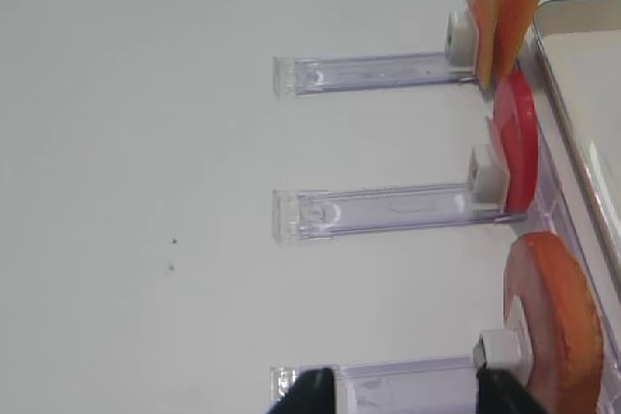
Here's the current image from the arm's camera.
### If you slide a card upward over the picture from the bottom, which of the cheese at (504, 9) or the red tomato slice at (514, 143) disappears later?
the cheese

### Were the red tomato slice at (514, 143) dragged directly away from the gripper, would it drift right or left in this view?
right

